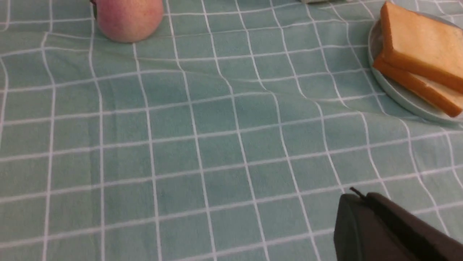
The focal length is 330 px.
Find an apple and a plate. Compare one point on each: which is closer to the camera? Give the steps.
Apple: at (129, 18), depth ≈ 35.2 cm
Plate: at (406, 98), depth ≈ 40.9 cm
Depths: 35.2 < 40.9
Answer: apple
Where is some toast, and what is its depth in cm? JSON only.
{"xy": [423, 42], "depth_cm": 41.6}
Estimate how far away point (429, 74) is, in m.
0.395
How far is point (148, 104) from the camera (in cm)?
35.7
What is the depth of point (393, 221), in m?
0.093
